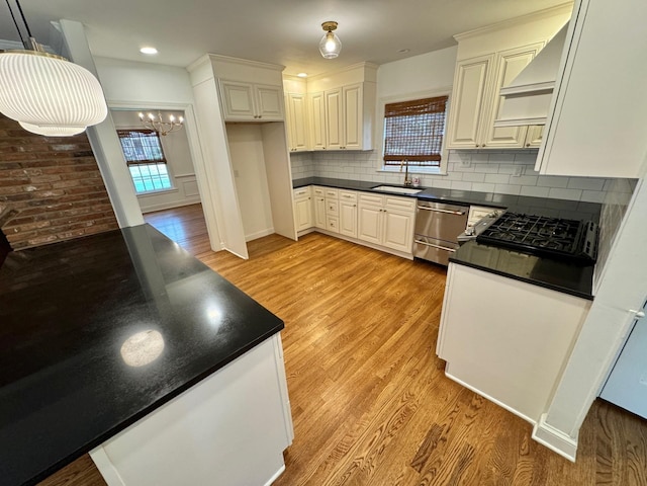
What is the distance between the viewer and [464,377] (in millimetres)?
1694

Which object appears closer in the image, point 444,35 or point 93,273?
point 93,273

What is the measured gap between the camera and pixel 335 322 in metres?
2.33

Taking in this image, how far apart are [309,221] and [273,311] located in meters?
2.18

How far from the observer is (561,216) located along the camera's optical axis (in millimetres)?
2092

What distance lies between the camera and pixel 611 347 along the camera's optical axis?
1.08 m

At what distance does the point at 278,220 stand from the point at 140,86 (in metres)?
2.44

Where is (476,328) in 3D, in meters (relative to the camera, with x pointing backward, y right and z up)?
(-1.52, 0.90, -0.50)

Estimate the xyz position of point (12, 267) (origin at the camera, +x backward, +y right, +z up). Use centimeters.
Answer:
(-158, -190, -15)

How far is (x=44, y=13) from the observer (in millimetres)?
1815

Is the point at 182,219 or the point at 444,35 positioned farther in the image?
the point at 182,219

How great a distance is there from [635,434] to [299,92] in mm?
4694

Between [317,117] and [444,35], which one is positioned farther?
[317,117]

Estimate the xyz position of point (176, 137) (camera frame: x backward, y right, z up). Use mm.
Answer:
(-6695, -3816, 2741)

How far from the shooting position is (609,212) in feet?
4.98

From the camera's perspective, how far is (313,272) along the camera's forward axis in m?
3.21

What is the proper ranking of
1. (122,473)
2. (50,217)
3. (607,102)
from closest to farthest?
(122,473) < (607,102) < (50,217)

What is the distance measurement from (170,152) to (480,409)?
7.86 m

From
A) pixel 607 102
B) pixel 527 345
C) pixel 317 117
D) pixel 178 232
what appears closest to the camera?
pixel 607 102

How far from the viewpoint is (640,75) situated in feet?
2.81

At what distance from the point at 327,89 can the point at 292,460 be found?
4.14 metres

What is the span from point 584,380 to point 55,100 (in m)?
2.53

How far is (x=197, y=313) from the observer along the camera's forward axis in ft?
3.45
